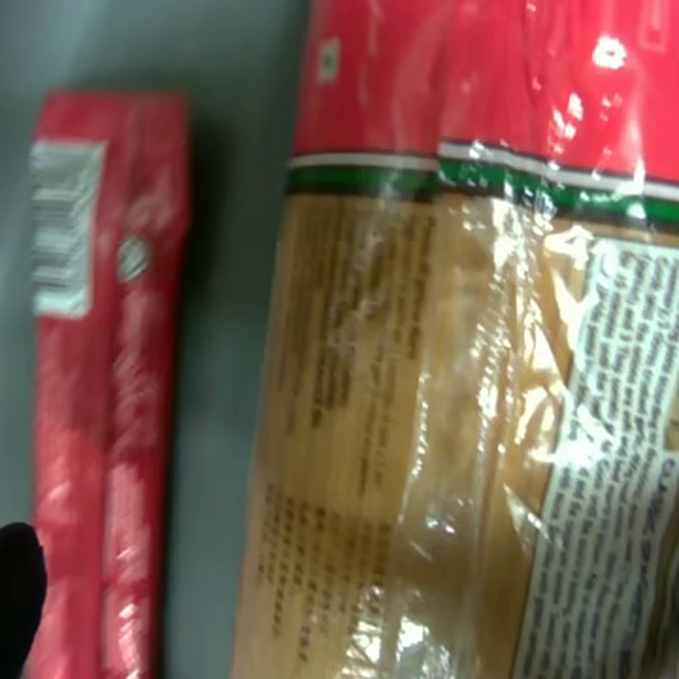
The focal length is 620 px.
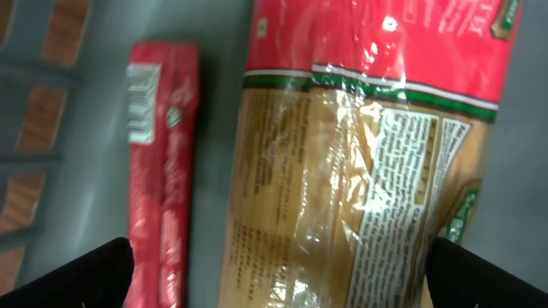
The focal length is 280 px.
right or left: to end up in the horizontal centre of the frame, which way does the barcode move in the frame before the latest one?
Right.
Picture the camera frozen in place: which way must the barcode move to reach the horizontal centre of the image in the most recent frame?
Right.
